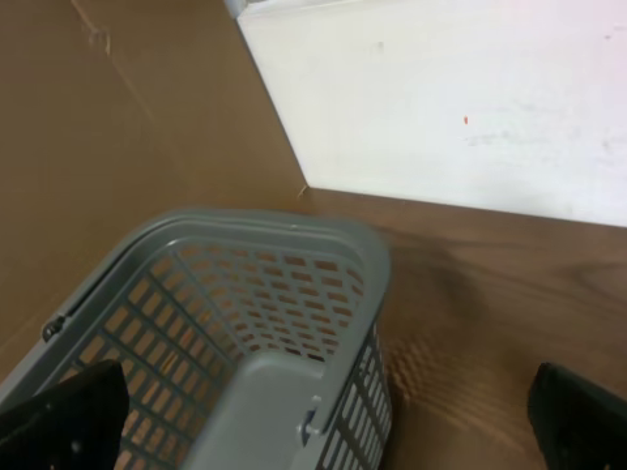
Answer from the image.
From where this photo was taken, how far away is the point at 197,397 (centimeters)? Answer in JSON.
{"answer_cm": 54.8}
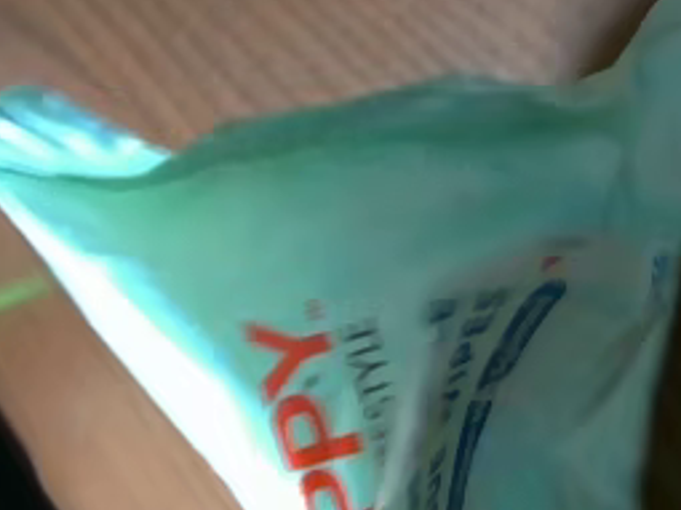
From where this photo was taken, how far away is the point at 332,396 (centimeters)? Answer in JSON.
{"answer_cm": 8.2}
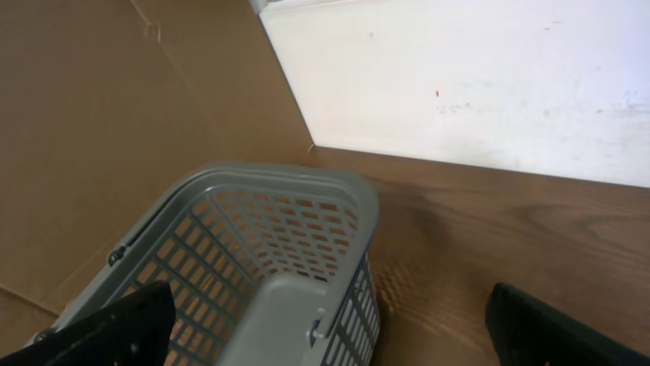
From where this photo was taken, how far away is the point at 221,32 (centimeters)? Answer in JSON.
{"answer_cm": 61.8}
